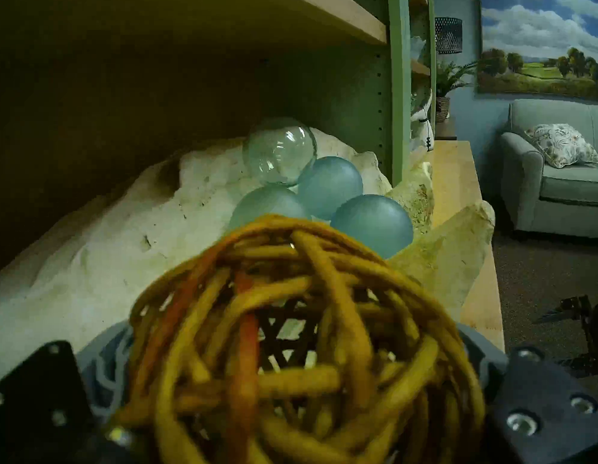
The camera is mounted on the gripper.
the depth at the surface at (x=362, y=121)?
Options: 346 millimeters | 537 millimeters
537 millimeters

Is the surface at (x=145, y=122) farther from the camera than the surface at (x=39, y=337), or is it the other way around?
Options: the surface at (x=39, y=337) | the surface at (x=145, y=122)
the surface at (x=145, y=122)

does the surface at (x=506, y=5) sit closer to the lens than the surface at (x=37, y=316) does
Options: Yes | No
No

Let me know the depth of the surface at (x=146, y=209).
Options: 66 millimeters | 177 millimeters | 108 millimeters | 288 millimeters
288 millimeters

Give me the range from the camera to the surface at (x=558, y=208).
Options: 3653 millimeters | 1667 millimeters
1667 millimeters

